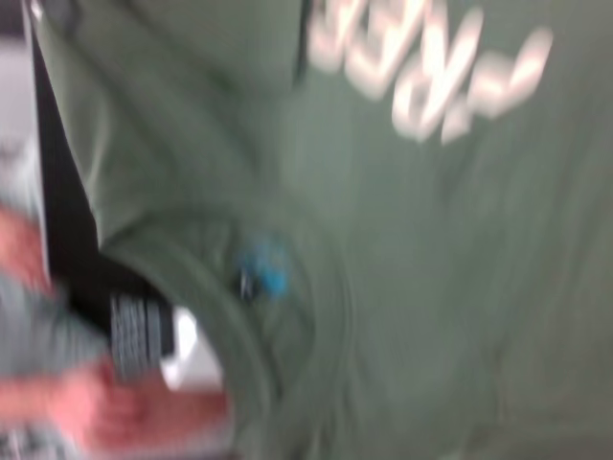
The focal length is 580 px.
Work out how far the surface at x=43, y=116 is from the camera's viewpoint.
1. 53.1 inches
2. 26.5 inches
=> 2
